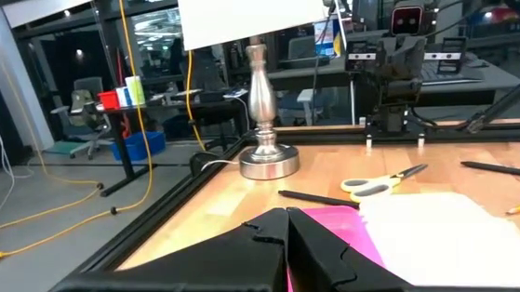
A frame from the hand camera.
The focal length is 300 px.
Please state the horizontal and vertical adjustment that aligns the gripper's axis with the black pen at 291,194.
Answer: In the gripper frame, pointing the fingers straight at the black pen at 291,194 calls for a shift of 5.9cm to the right and 16.0cm down.
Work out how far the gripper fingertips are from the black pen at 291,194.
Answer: The black pen at 291,194 sits 41.3cm from the gripper's fingertips.
